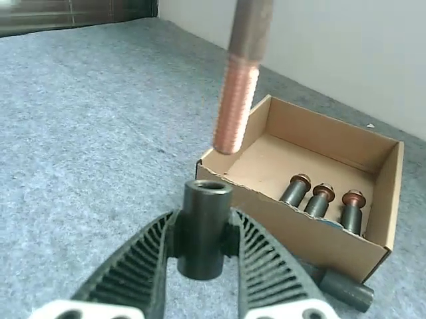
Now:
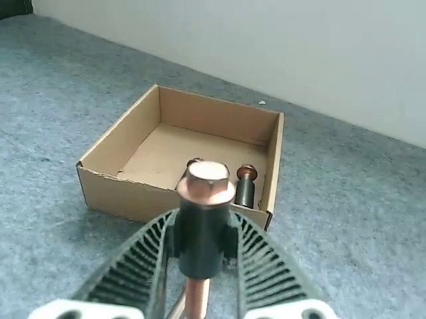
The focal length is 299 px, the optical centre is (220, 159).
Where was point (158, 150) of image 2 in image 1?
[260, 159]
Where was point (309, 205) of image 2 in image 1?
[421, 248]
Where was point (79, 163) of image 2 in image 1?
[200, 161]
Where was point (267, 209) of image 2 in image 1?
[386, 244]
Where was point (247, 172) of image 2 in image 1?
[355, 198]
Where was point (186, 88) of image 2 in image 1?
[291, 100]
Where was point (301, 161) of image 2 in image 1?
[413, 197]
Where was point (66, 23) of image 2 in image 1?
[184, 28]
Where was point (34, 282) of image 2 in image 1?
hidden
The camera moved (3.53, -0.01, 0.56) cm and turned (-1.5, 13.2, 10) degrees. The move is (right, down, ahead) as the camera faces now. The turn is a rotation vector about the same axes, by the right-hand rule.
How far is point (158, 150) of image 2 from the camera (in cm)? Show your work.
In image 1: (260, 159)
Lens distortion: small
Corrected for the turn = (260, 159) rotated by (1.5, -13.2, -10) degrees = (190, 150)
Disparity in x = 190 - 158 = 32 px
Pixels from centre = 190 - 220 = -30 px
Depth = (focal length × move right - pixels from centre × move ahead) / disparity = (299 × 3.53 - (-30) × 0.56) / 32 = (1055.47 - (-16.8)) / 32 = 1072.27 / 32 = 33.5 cm
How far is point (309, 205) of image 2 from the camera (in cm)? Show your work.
In image 1: (421, 248)
Lens distortion: small
Corrected for the turn = (421, 248) rotated by (1.5, -13.2, -10) degrees = (342, 204)
Disparity in x = 342 - 309 = 33 px
Pixels from centre = 342 - 220 = 122 px
Depth = (focal length × move right - pixels from centre × move ahead) / disparity = (299 × 3.53 - 122 × 0.56) / 33 = (1055.47 - 68.32) / 33 = 987.15 / 33 = 29.9 cm
